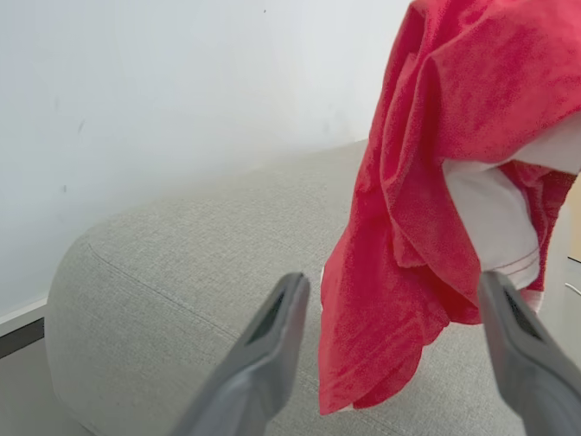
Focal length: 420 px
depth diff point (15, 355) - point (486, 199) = 583 mm
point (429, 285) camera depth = 195 mm
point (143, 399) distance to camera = 437 mm
